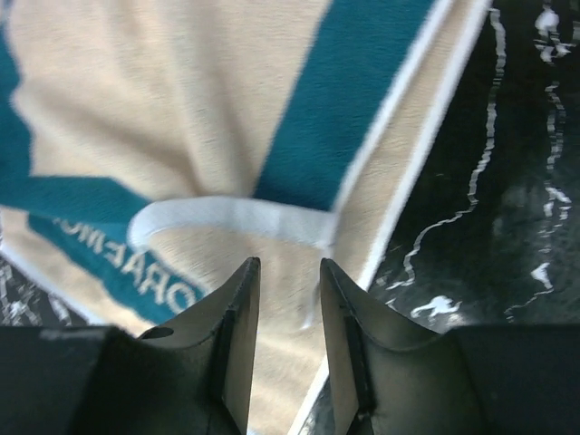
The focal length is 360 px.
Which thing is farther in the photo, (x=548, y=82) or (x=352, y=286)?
(x=548, y=82)

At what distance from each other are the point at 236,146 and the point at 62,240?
209 mm

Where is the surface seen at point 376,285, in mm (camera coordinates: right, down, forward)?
(45, 35, 193)

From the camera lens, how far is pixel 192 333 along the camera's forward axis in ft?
0.242

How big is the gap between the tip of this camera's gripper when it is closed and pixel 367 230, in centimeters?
5.8

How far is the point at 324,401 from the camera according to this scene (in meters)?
0.224

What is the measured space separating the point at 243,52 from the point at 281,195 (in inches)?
3.23

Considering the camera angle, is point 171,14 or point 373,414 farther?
point 171,14

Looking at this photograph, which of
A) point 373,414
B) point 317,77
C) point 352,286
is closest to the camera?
point 373,414

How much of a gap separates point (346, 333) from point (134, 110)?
0.683 ft

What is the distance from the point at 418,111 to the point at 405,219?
52mm

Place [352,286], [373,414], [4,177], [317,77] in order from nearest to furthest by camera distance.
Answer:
[373,414], [352,286], [317,77], [4,177]

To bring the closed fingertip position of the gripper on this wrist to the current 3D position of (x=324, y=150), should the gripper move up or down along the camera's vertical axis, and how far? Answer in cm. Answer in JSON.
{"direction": "up", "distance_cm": 5.6}

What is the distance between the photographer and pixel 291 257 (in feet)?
0.617

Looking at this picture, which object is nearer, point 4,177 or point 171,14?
point 171,14

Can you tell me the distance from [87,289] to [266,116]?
0.222m

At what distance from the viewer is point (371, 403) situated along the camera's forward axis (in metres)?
0.065

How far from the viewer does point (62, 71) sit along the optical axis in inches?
10.11

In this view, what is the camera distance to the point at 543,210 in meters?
0.152

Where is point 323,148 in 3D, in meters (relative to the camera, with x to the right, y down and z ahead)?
(0.016, -0.038, 0.184)

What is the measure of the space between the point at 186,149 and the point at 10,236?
0.257 metres

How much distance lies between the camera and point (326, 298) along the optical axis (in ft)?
0.444

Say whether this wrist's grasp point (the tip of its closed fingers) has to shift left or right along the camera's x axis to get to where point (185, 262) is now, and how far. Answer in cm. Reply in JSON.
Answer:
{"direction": "left", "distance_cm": 5.5}

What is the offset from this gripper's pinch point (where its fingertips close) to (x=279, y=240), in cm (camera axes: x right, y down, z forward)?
(-0.6, -0.9, 3.8)

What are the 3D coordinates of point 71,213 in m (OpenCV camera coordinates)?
(-0.172, -0.006, 0.272)

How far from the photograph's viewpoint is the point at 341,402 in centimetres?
10.0

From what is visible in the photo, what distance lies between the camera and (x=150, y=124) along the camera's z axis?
224 mm
